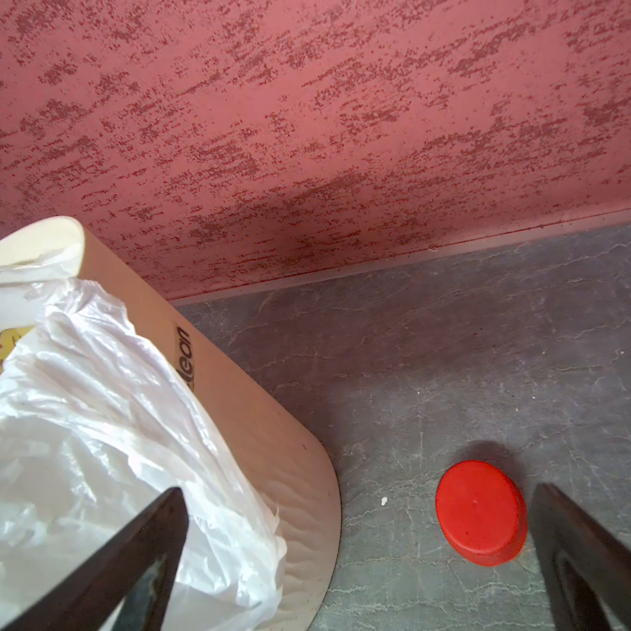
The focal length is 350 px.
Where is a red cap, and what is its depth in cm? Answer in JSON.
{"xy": [478, 500], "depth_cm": 28.0}
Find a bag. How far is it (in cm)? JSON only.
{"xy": [89, 426], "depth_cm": 11.3}
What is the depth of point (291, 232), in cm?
52.2
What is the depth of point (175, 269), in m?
0.641
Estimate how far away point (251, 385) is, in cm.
28.1
